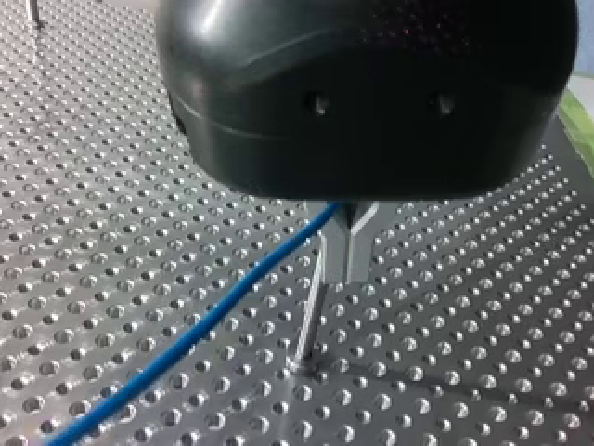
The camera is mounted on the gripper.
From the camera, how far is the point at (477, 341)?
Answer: 322 mm.
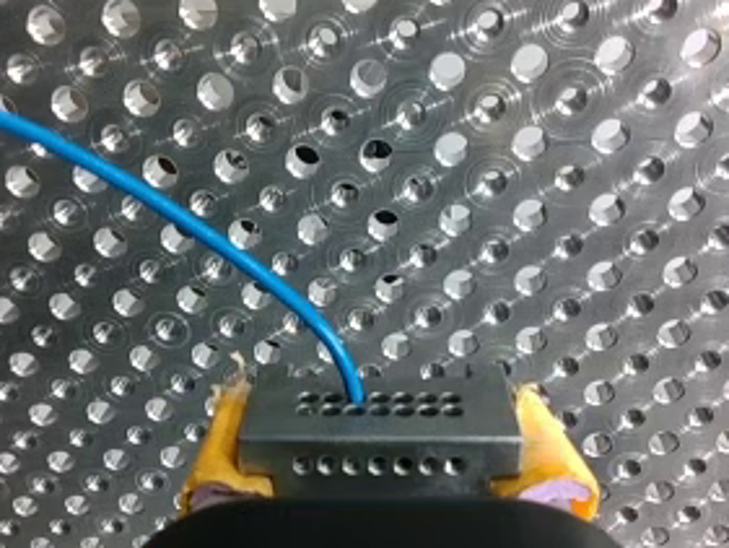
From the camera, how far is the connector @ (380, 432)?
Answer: 114 mm.
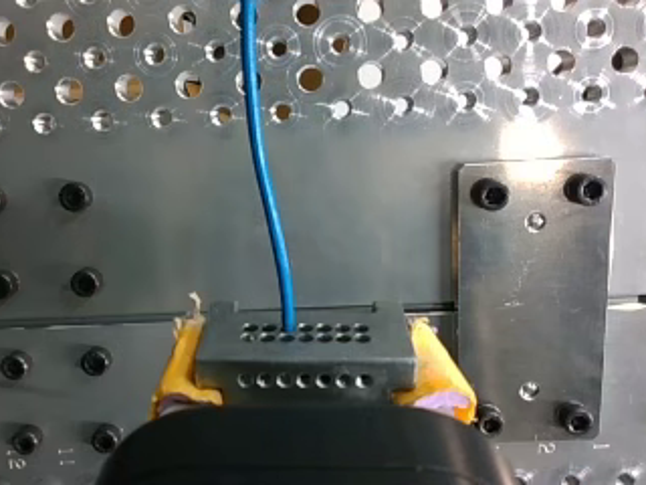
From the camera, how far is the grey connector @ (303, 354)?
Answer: 111 mm.
